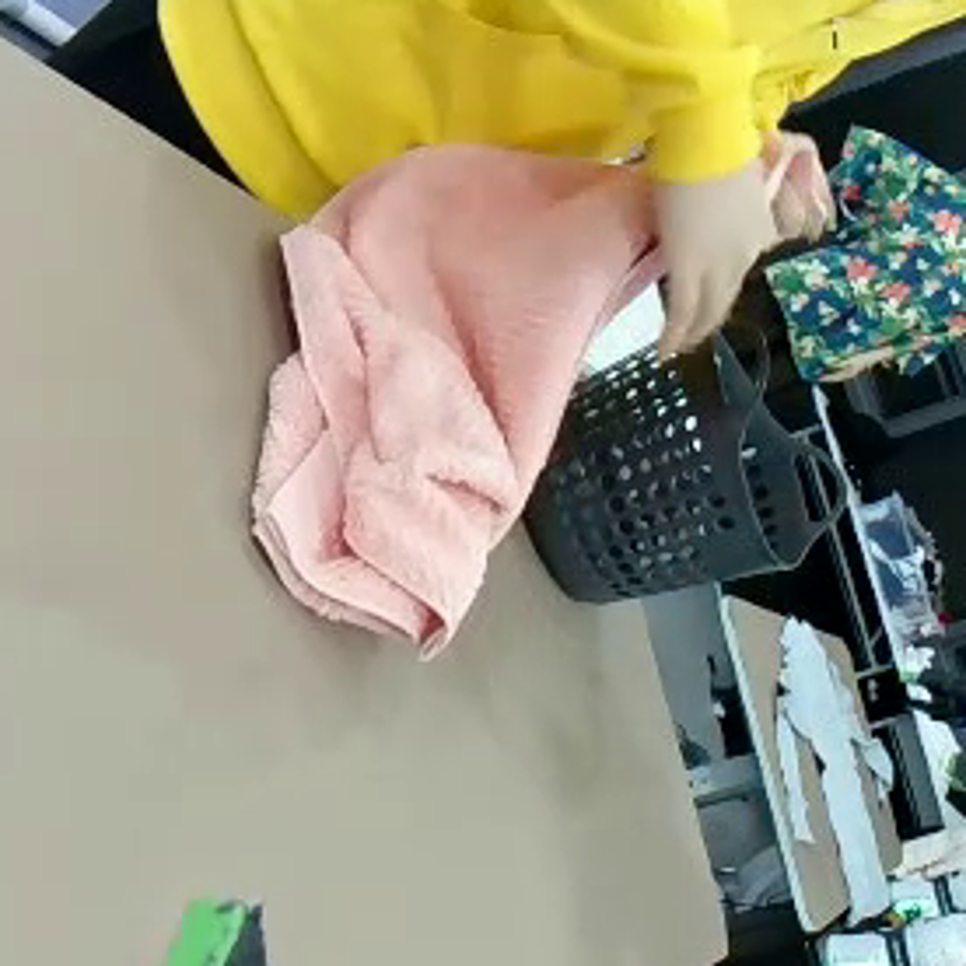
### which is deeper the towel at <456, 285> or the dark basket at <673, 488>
The farther one is the dark basket.

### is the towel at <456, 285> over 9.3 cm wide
Yep

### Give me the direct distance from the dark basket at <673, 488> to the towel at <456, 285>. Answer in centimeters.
Approximately 28.6 cm.

